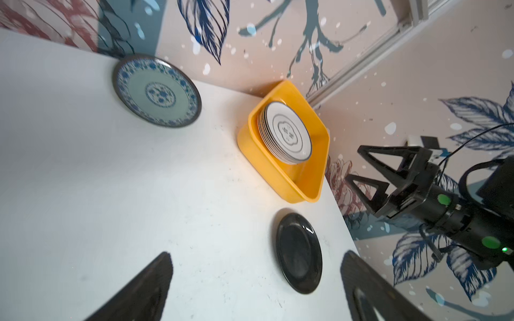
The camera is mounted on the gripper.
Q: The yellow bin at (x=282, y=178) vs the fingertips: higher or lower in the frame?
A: Higher.
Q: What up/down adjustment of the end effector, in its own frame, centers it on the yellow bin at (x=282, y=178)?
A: Down by 13.1 cm.
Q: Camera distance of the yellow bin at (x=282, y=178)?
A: 39.8 cm.
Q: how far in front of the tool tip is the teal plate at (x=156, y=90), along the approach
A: 30.1 cm.
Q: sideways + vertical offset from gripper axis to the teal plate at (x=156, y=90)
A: Left by 18.6 cm / up by 3.8 cm.
